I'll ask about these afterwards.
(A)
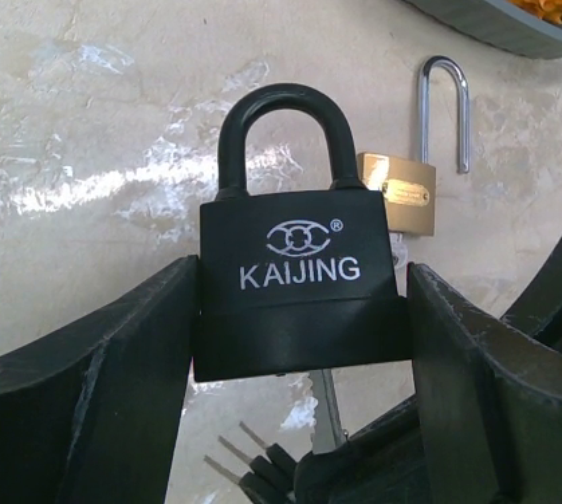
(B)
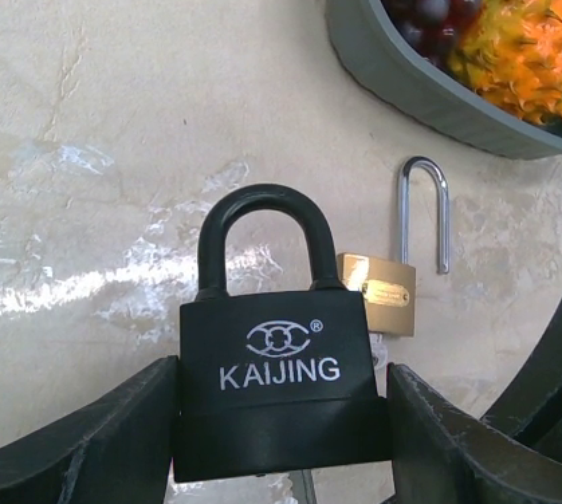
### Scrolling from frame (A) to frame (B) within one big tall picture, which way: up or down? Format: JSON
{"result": "up"}

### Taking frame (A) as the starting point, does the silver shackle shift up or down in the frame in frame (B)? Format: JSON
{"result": "down"}

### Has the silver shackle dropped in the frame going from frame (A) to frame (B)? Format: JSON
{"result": "yes"}

